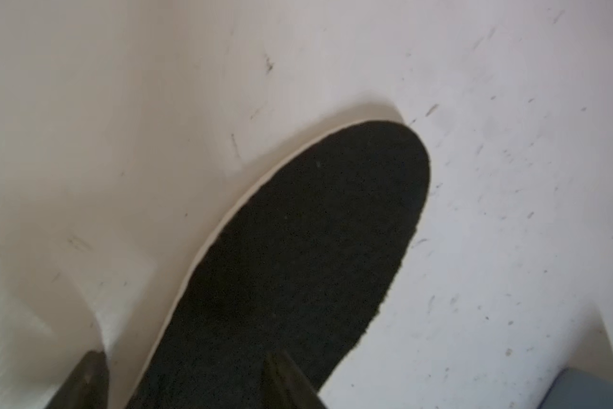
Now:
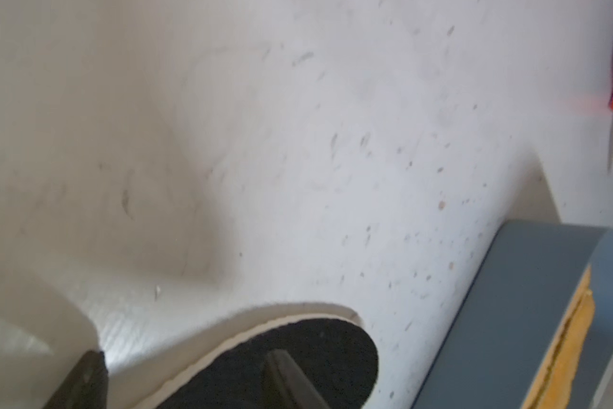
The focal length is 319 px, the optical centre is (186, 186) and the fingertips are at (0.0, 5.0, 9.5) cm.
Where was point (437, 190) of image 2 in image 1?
[505, 339]
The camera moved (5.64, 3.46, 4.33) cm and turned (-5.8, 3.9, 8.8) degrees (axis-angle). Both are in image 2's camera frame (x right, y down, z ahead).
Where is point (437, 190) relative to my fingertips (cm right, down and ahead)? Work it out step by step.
Same point in image 1: (505, 339)
Lens distortion: small, but non-square pixels can throw off triangulation
Depth by eye ≈ 16.8 cm
Right of the camera = (x - centre x) * depth / focal length = (437 - 186) * 16.8 / 319 = 13.2 cm
Down from the camera = (y - centre y) * depth / focal length = (190 - 186) * 16.8 / 319 = 0.2 cm
Offset = (right, down, depth) - fingertips = (13.2, 0.2, 16.8) - (0.0, 5.0, 9.5) = (13.2, -4.8, 7.3) cm
Would closing now pinch that exact spot? no
